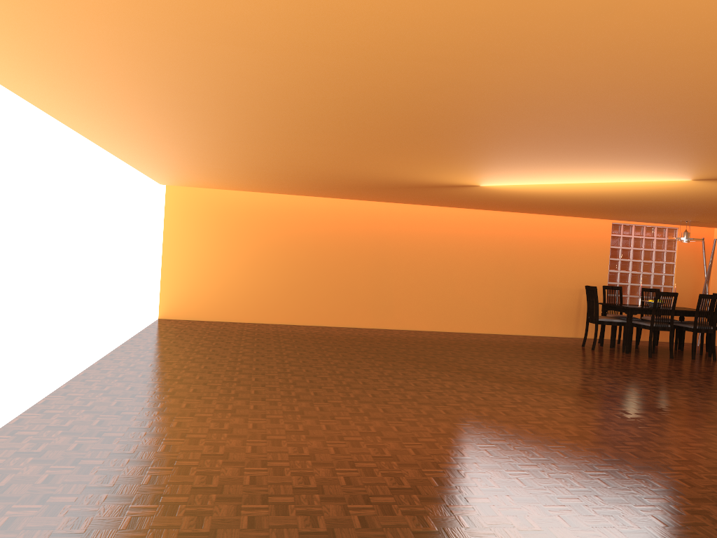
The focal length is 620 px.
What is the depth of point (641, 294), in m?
7.907
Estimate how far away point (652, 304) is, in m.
8.017
